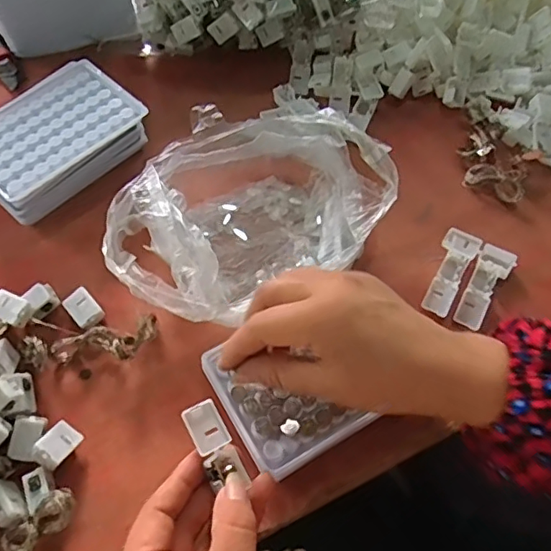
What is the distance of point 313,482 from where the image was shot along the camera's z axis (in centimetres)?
34.9

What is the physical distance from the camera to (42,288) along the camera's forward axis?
1.299 ft

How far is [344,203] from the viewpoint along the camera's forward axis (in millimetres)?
415

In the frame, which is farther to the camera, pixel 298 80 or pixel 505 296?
pixel 298 80

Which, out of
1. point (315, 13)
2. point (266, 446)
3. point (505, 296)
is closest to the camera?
point (266, 446)

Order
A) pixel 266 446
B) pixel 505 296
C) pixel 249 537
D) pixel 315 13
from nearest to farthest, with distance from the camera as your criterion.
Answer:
pixel 249 537
pixel 266 446
pixel 505 296
pixel 315 13

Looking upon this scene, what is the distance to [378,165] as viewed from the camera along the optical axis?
421mm

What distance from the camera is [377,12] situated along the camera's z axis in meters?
0.531

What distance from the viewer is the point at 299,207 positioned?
457mm

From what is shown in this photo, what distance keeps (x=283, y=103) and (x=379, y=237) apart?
0.544 feet

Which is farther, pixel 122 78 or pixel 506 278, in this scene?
pixel 122 78

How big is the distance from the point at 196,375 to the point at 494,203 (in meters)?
0.287

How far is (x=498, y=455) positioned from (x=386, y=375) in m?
0.079

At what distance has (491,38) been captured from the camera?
512 millimetres

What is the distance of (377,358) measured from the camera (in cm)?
28.7

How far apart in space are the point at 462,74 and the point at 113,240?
1.170ft

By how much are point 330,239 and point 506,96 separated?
239mm

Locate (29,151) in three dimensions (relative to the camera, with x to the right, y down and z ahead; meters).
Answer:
(-0.192, -0.097, 0.428)

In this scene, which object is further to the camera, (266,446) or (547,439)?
(266,446)

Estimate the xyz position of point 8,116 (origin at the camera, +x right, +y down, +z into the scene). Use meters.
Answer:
(-0.219, -0.130, 0.450)

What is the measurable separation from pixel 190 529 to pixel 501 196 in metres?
0.357

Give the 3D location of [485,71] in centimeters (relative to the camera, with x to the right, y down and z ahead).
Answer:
(20.1, -19.5, 52.5)

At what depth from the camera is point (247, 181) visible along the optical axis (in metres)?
0.470
